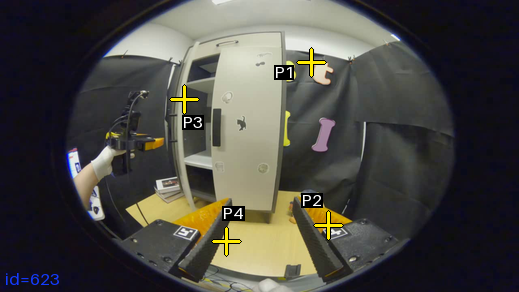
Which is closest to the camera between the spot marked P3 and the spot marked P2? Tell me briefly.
The spot marked P2 is closest.
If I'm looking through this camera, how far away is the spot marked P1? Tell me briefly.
Roughly 79.2 centimetres.
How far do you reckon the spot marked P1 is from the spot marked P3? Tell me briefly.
Roughly 99.9 centimetres.
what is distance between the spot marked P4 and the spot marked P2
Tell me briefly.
About 57.1 centimetres.
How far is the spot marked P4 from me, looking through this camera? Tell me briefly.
It's about 42.7 centimetres away.
